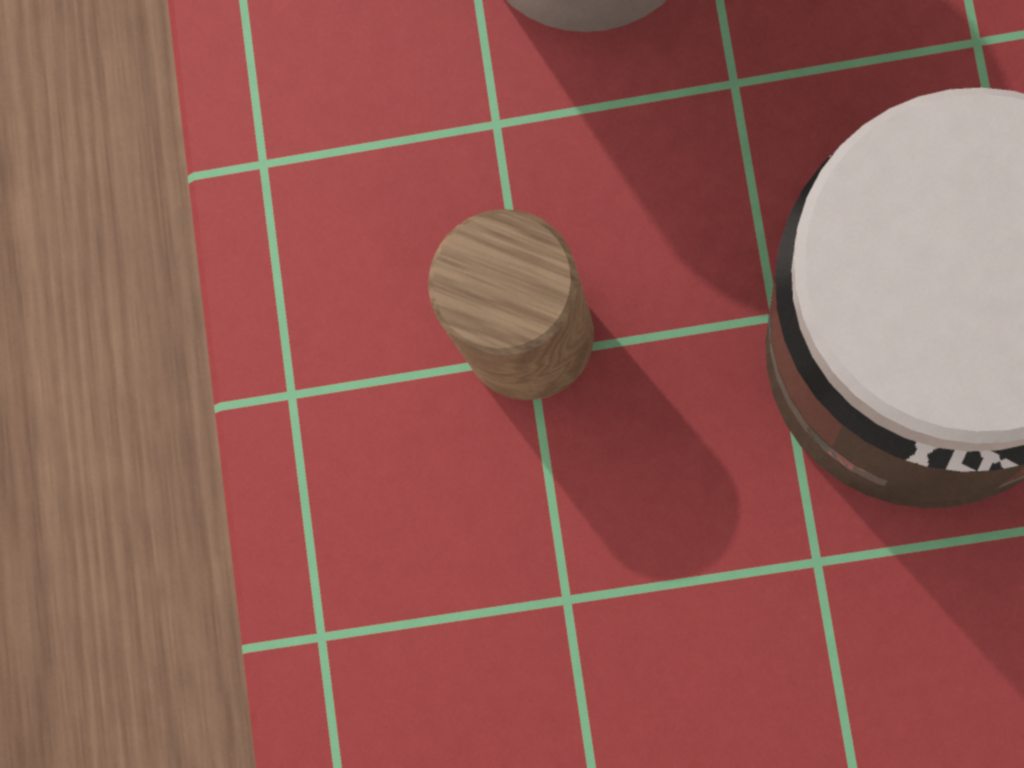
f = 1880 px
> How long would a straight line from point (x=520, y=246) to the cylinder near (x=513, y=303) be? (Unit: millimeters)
12 millimeters.
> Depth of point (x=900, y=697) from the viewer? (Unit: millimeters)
436 millimeters.
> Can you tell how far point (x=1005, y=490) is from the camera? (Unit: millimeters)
433 millimeters.
